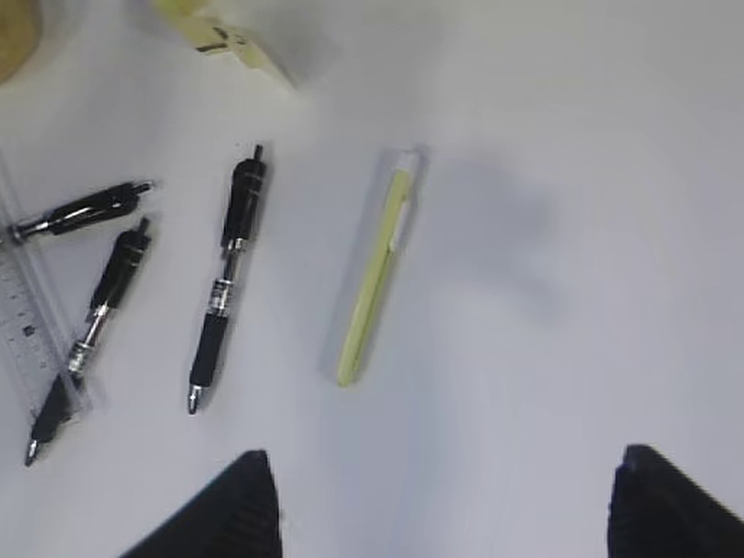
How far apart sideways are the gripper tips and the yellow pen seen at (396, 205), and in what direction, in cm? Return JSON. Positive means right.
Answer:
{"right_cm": -1.7}
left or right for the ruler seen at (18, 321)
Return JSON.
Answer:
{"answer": "left"}
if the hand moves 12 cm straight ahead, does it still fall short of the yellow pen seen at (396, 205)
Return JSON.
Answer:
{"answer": true}
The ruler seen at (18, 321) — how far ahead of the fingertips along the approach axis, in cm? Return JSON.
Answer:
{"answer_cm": 26.4}
